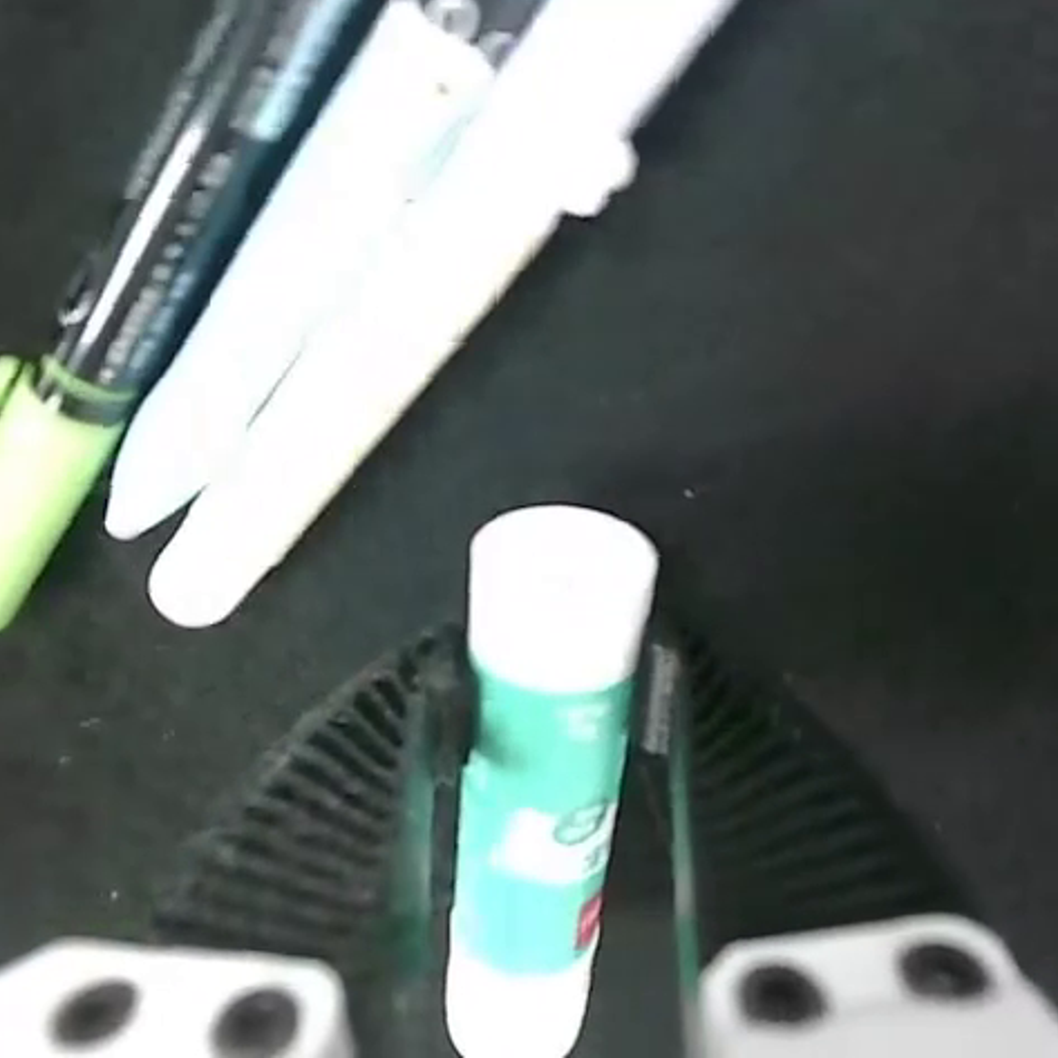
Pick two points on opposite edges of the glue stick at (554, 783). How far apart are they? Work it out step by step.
Actual span ≈ 2.0 cm
Endpoints: (461, 778), (620, 787)
Apparent span = √((620 − 461)² + (787 − 778)²) = 159 px
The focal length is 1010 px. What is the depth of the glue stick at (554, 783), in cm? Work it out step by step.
Depth = focal length × actual span / apparent span = 1010 × 2.0 / 159 = 12.7 cm
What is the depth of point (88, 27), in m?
0.11
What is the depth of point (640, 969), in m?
0.18
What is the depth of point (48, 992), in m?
0.07
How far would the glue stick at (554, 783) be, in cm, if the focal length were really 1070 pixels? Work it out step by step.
Depth = focal length × actual span / apparent span = 1070 × 2.0 / 159 = 13.5 cm
